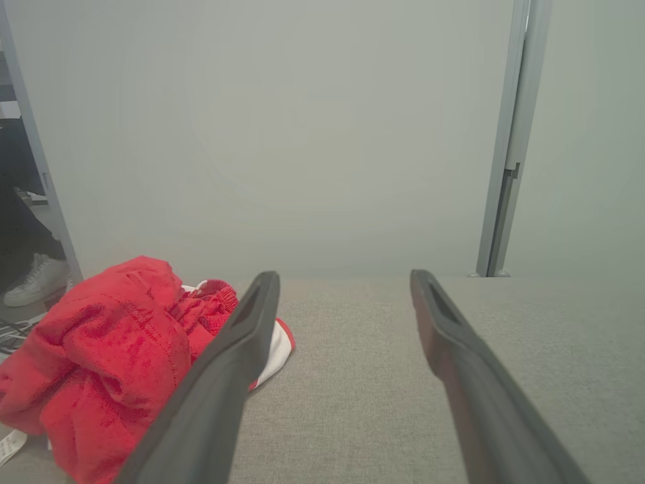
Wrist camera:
Give me the depth of the garment at (101, 364). Report lengths in m. No need to be exact. Reply in plain English. Answer: The picture puts the garment at (101, 364) at a depth of 0.21 m.
Estimate the distance from the camera to pixel (514, 348). Report lengths in m. No need to be exact. Reply in plain English. Answer: The camera depth at pixel (514, 348) is 0.31 m.
Determine whether pixel (234, 55) is located at a distance greater than 0.28 m from the camera. Answer: yes
Find the depth of pixel (410, 105). Report lengths in m. No need to be exact. Reply in plain English. Answer: Looking through the camera, pixel (410, 105) is about 0.66 m away.
Camera-to-pixel (92, 320) range in m? No need to be exact. Reply in plain English. Answer: The distance from the camera to pixel (92, 320) is 0.22 m.
what's the real distance pixel (117, 396) to the garment at (101, 364)
Report lengths in m. No need to be exact. Reply in plain English. Answer: Pixel (117, 396) and the garment at (101, 364) sit about 0.02 m from each other.
Guess how far pixel (117, 396) is from the lens. Report lengths in m. No need to be exact. Reply in plain English. Answer: Pixel (117, 396) sits 0.20 m from the camera.
